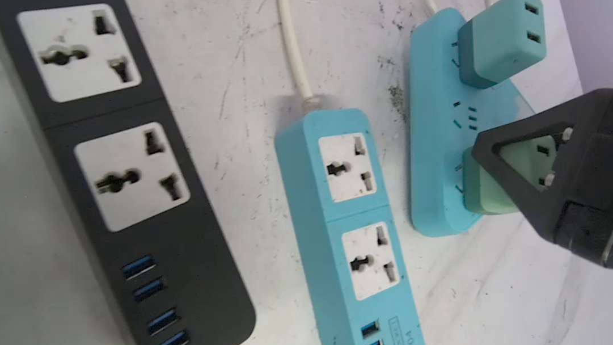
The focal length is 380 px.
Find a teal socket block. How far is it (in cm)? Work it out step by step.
Pixel: (503, 38)
Opposite edges: (484, 10), (519, 72)
Span in pixels = sqrt((519 - 484)**2 + (72 - 10)**2) = 71 px
Actual span ~ 4.3 cm
Distance = focal length * actual span / span in pixels = 380 * 4.3 / 71 = 23.0 cm
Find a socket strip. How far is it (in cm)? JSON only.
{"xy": [91, 95], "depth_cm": 14.9}
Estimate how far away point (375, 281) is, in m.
0.207
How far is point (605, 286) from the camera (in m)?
0.420
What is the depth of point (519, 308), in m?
0.328
